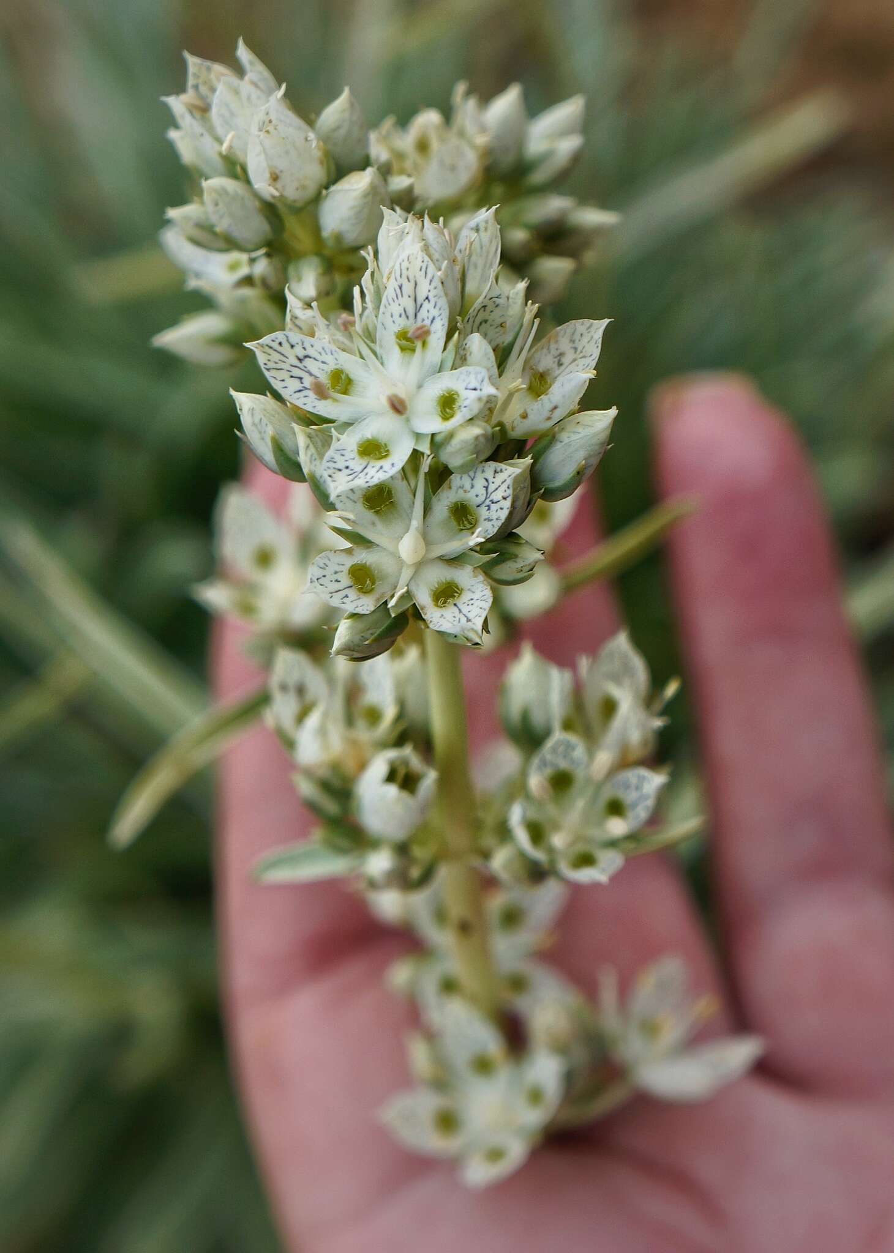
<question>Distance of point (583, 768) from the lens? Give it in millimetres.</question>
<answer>About 203 millimetres.</answer>
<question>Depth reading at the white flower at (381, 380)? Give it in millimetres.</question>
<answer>About 175 millimetres.</answer>
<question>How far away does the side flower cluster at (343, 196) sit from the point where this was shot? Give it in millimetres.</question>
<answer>About 184 millimetres.</answer>
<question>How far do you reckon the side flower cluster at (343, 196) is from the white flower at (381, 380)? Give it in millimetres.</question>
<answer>About 23 millimetres.</answer>
